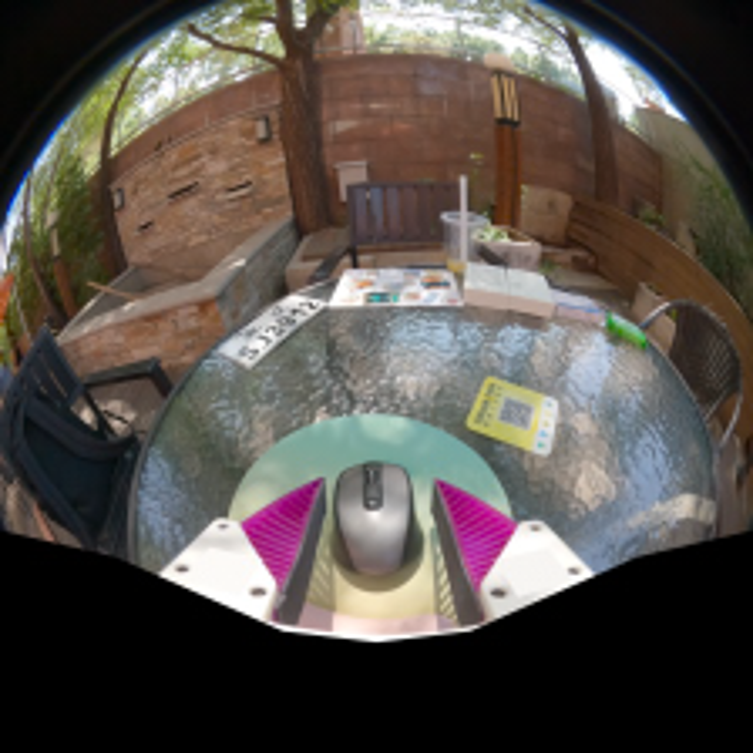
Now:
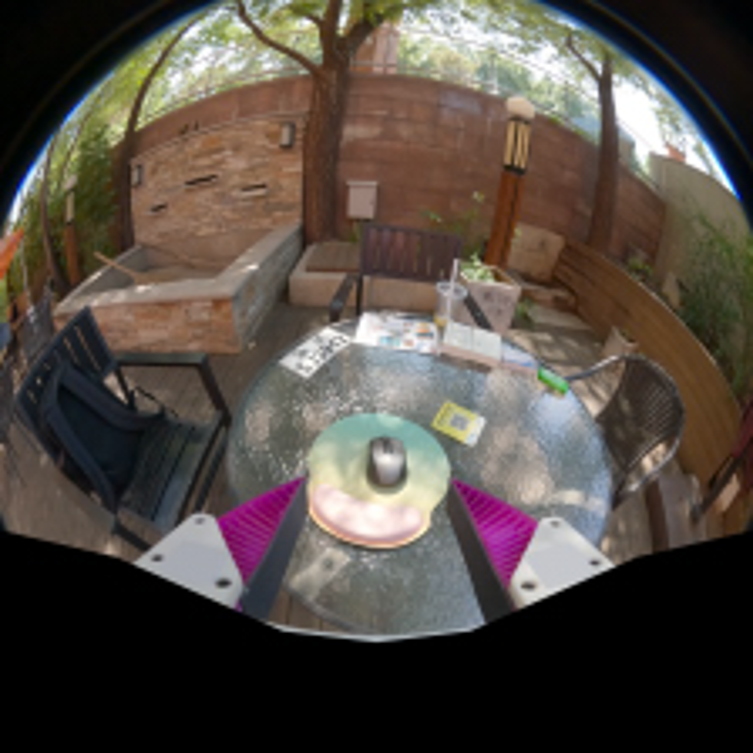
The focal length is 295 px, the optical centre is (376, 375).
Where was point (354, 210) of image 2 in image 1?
[347, 193]
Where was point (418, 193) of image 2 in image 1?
[412, 166]
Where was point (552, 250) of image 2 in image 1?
[562, 210]
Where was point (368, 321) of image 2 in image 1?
[351, 278]
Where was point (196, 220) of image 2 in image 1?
[185, 231]
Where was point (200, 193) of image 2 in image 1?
[184, 203]
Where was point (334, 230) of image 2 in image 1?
[330, 217]
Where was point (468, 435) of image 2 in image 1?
[537, 434]
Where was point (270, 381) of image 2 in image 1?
[201, 380]
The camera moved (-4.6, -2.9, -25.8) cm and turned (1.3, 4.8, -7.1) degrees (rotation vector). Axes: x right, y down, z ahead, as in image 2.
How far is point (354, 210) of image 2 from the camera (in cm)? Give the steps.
In image 1: (347, 193)
Lens distortion: too large to triangulate
Depth ≈ 290.2 cm
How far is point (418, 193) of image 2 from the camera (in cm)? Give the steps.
In image 1: (412, 166)
Lens distortion: too large to triangulate
Depth ≈ 292.1 cm
